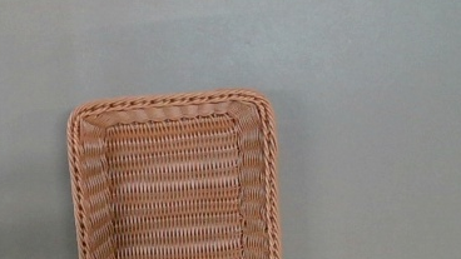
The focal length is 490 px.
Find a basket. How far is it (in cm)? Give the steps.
Pixel: (176, 170)
Endpoints: (77, 238), (277, 223)
Apparent size = sqrt((277 - 77)^2 + (238 - 223)^2) = 201 px
Real size: about 23.9 cm
Distance = focal length * real size / apparent size = 490 * 23.9 / 201 = 58.3 cm
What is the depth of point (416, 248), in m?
0.640
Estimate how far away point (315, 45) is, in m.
0.611
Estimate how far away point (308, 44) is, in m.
0.611
